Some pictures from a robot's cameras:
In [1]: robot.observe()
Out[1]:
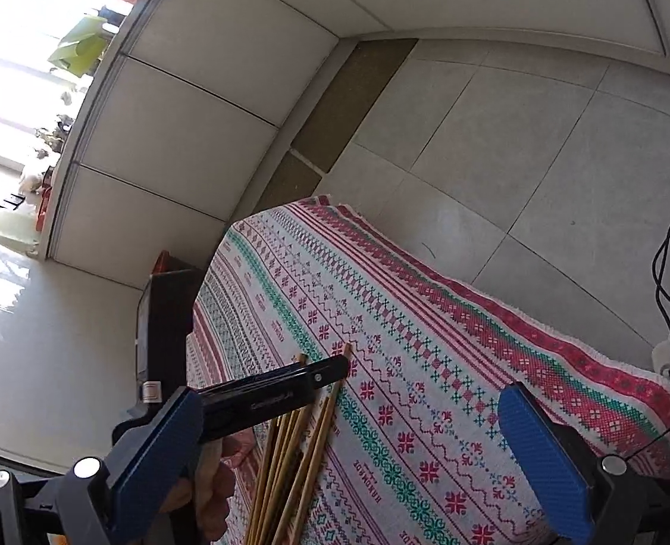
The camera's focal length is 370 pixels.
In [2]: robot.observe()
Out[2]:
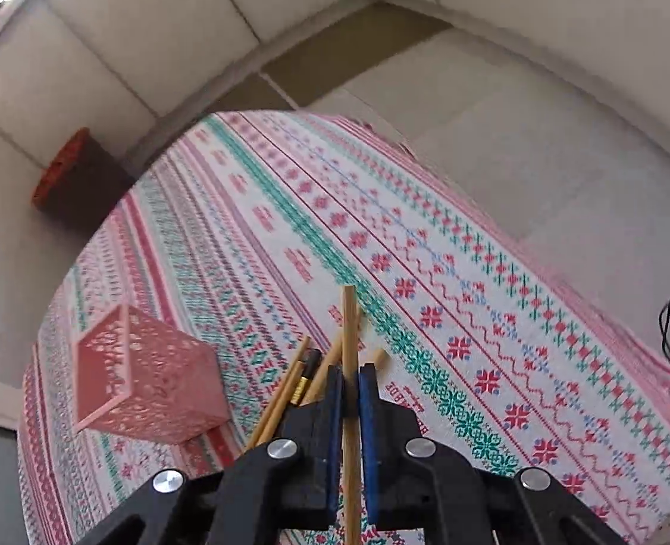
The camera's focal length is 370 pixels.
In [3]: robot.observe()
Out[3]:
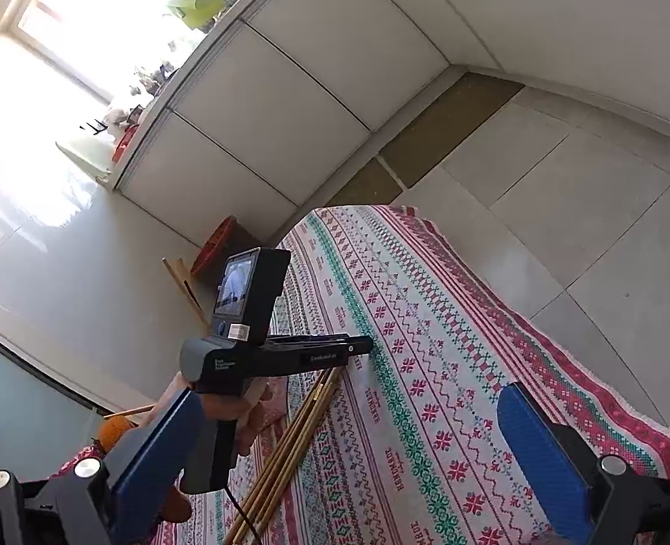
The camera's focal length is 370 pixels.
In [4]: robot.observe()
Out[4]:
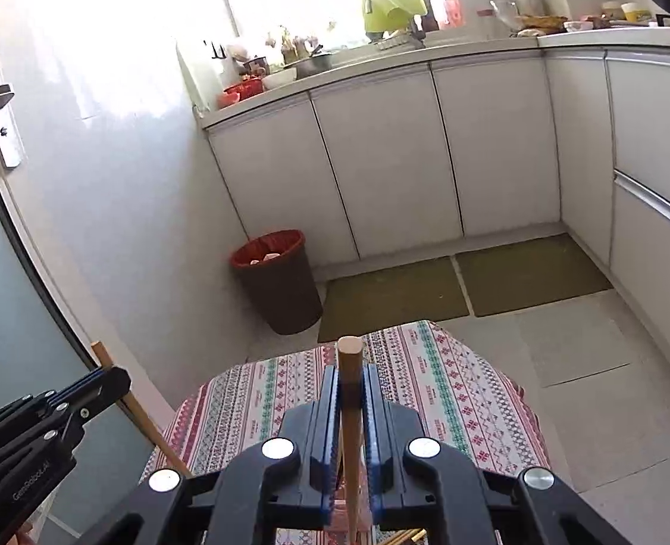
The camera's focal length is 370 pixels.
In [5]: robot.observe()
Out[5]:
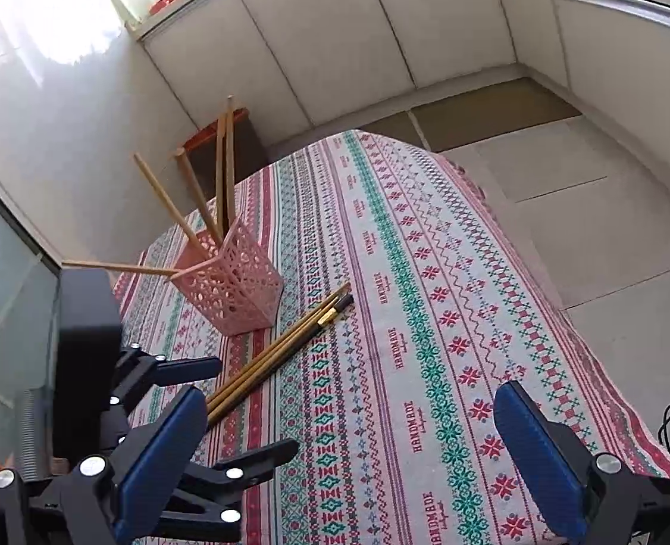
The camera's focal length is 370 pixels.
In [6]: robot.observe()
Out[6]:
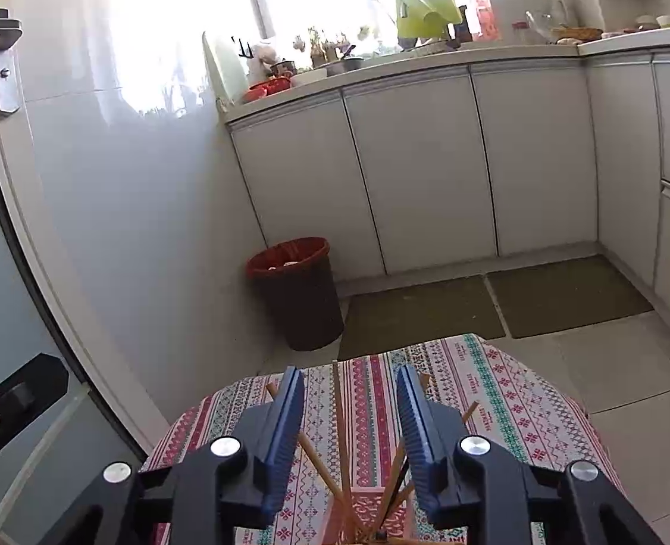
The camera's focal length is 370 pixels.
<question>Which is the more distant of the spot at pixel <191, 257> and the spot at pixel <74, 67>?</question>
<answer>The spot at pixel <191, 257>.</answer>
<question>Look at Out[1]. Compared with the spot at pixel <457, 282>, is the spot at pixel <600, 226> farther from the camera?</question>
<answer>Yes.</answer>
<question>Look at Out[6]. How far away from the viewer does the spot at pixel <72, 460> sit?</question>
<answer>Around 346 mm.</answer>
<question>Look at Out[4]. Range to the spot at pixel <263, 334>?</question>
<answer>Around 1333 mm.</answer>
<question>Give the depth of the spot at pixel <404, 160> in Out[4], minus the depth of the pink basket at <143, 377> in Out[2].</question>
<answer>998 mm.</answer>
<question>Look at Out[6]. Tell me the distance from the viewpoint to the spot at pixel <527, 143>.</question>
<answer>Around 1007 mm.</answer>
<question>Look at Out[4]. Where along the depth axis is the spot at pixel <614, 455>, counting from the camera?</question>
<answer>Around 528 mm.</answer>
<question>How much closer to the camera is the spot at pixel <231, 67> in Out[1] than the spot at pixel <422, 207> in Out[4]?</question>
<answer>210 mm.</answer>
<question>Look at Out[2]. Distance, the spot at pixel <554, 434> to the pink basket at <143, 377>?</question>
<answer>Around 250 mm.</answer>
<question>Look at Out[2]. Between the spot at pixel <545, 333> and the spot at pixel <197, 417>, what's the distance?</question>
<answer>Around 245 mm.</answer>
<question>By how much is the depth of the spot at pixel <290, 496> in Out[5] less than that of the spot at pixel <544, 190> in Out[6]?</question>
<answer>825 mm.</answer>
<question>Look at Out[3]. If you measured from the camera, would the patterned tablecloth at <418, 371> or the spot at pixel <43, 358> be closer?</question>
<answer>The patterned tablecloth at <418, 371>.</answer>
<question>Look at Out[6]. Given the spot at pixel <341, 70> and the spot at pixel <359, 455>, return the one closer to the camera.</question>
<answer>The spot at pixel <359, 455>.</answer>
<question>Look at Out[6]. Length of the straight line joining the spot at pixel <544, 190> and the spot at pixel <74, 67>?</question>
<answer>Around 1359 mm.</answer>
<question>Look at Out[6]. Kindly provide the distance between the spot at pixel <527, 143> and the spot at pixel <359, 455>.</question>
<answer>Around 1048 mm.</answer>
